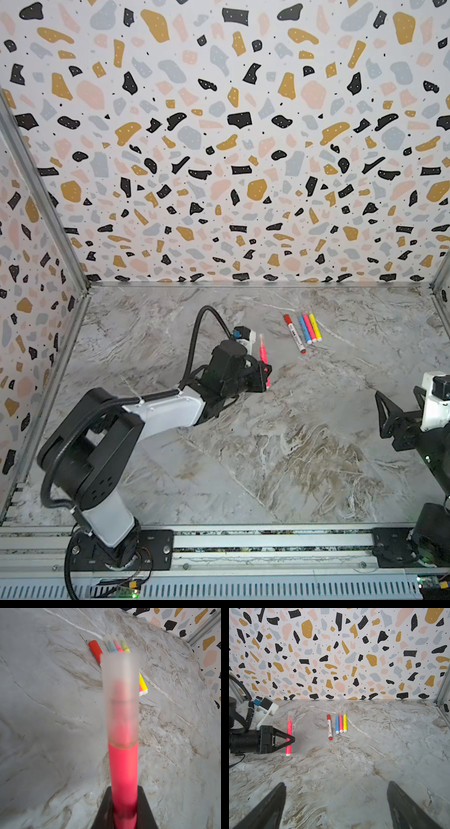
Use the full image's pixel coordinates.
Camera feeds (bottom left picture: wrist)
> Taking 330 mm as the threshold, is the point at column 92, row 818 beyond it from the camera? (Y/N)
N
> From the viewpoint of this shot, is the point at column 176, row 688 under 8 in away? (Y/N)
N
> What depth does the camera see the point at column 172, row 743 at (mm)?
254 mm
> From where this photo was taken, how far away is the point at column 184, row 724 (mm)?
298 mm
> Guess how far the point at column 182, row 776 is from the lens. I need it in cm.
23.7 cm
